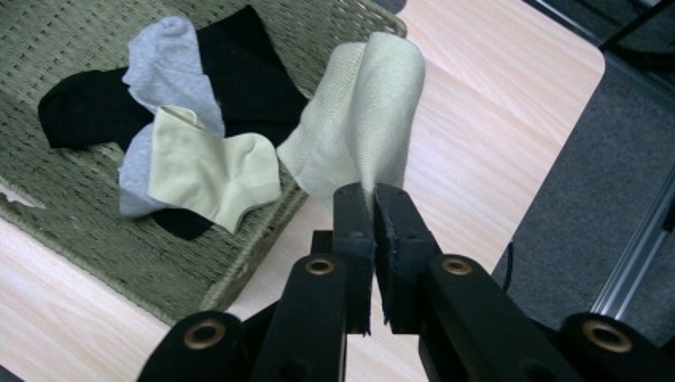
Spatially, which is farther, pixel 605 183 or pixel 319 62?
pixel 605 183

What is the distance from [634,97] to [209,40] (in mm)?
1299

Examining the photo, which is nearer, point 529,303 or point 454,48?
point 454,48

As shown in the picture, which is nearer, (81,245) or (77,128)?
(81,245)

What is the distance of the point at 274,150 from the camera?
1.098 ft

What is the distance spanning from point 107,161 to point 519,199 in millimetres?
416

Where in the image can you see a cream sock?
(362, 120)

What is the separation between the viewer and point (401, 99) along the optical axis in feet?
0.37

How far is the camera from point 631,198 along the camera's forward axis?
1.05m

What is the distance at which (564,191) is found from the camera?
1037mm

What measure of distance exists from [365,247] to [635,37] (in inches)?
56.96

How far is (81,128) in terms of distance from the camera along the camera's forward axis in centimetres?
32.6

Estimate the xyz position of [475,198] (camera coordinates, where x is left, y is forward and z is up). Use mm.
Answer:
(-141, 353, -8)

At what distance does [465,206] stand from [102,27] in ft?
1.35

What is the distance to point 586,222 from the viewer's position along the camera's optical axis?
3.388 ft

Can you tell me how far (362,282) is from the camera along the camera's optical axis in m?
0.08

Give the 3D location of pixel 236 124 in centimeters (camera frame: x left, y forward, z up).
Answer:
(9.8, 33.9, 6.4)

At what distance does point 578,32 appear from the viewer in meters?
1.06
